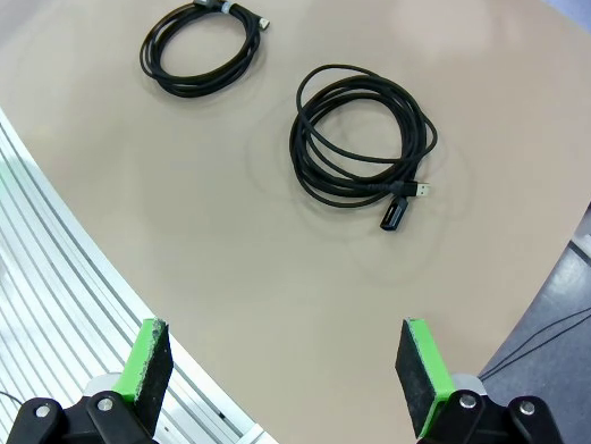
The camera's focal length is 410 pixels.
point [355, 11] distance from lens - 17.7 in
point [233, 218] observed depth - 15.9 in
point [234, 40] depth value - 18.4 in
range to point [362, 186] - 14.6 in
range delta point [300, 26] minus point [237, 296] - 3.0 in
point [138, 170] distance from lens - 17.2 in
range point [237, 296] to point [300, 26] - 12.6 in
